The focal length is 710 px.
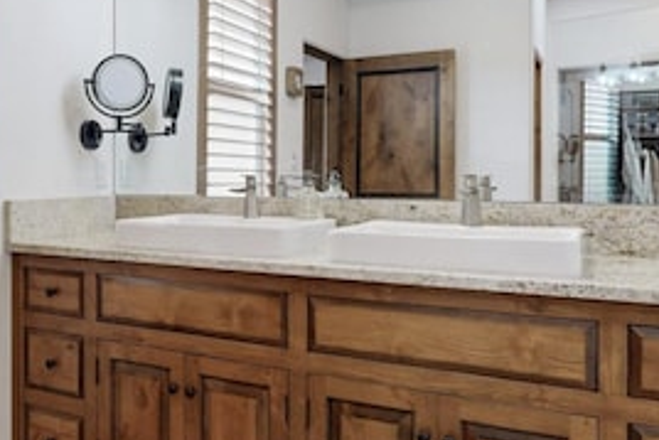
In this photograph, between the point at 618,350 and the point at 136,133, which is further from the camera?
the point at 136,133

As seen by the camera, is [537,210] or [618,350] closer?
[618,350]

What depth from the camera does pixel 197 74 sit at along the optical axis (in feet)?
9.04

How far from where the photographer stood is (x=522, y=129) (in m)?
2.40

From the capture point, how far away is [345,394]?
192cm

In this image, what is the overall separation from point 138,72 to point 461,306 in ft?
5.10

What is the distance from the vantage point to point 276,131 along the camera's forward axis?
2653 mm

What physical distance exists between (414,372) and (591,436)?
1.26ft

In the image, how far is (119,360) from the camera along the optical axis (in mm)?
2181

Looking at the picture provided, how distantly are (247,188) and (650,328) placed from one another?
1389 mm

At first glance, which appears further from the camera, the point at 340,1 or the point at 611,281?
the point at 340,1

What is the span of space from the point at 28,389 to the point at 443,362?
1416mm

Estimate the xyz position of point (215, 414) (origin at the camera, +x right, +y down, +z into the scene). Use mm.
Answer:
(-343, 558, 2068)

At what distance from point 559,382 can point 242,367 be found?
80 centimetres

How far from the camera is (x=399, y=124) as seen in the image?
8.23 feet

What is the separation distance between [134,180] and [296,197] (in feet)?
2.34

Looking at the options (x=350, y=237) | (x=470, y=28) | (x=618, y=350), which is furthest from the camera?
(x=470, y=28)

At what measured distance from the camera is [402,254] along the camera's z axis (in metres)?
1.93

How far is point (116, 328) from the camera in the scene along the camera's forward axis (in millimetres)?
2176

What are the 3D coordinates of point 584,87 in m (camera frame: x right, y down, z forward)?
(0.74, -0.41, 2.36)

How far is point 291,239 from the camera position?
208 centimetres

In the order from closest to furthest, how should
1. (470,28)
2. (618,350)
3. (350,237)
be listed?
(618,350) < (350,237) < (470,28)

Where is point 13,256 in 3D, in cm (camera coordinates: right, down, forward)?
(-110, 13, 231)
